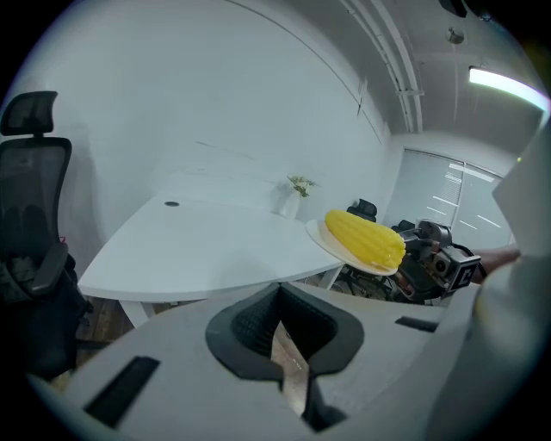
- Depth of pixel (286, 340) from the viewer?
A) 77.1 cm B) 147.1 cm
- A
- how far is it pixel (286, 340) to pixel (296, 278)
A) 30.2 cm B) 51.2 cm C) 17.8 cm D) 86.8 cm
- D
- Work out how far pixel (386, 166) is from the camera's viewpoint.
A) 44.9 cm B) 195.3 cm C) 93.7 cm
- B
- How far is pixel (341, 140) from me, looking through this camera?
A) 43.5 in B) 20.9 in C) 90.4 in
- A
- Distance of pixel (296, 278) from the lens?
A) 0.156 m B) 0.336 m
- B
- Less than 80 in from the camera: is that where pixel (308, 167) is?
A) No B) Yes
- B
